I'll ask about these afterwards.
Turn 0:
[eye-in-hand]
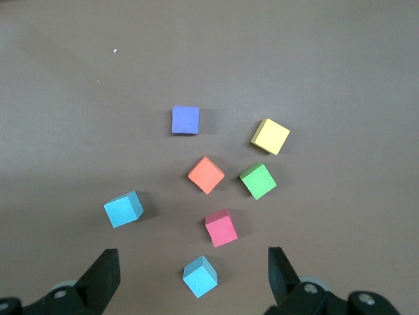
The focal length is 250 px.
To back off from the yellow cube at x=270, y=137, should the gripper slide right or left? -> left
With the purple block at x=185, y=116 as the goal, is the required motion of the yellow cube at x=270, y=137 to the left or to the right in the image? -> left
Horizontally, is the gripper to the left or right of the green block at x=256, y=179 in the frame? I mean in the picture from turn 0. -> left
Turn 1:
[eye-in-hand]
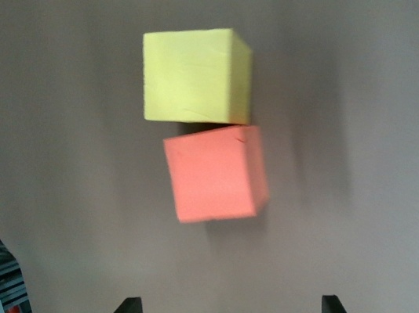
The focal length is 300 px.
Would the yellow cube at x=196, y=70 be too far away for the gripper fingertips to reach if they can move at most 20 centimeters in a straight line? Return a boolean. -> false
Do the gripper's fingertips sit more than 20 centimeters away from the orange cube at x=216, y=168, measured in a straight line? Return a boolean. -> false
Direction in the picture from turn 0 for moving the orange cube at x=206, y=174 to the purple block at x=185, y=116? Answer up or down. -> up
